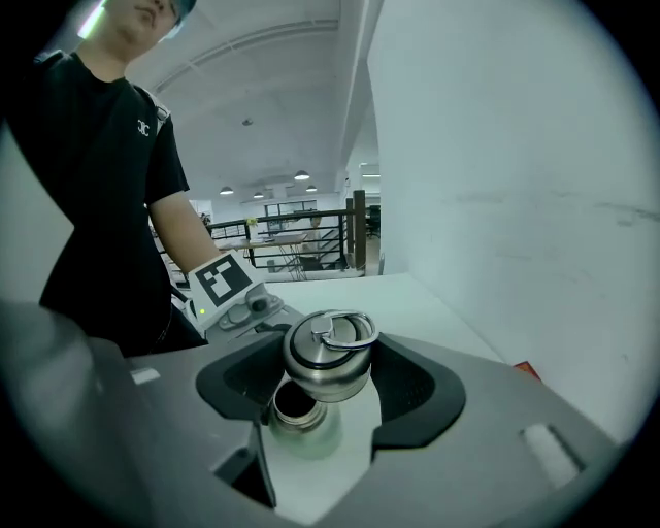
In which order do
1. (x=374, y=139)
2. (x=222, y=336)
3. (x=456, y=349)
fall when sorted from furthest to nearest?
(x=374, y=139) → (x=456, y=349) → (x=222, y=336)

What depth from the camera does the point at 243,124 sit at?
6.747ft

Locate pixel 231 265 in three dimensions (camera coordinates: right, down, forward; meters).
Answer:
(-0.123, 0.008, 0.174)

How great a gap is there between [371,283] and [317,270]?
2.159 metres

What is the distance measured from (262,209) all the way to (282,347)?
499.3cm

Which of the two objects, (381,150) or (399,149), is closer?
(399,149)

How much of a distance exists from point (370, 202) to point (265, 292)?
501.4cm

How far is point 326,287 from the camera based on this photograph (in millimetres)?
525

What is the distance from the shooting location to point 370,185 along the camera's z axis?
174.05 inches

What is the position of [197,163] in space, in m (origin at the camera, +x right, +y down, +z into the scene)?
(-3.176, -2.302, 2.681)

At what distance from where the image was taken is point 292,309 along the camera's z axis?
7.70 inches

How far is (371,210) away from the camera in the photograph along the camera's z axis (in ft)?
14.143

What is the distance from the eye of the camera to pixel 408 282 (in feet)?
1.692

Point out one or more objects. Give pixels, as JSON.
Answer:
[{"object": "steel lid", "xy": [328, 356]}]

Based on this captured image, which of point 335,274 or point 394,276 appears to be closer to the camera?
point 394,276

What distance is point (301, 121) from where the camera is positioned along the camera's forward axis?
224.6 cm

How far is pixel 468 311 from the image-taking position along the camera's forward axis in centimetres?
27.8

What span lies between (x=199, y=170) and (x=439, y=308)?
4981mm
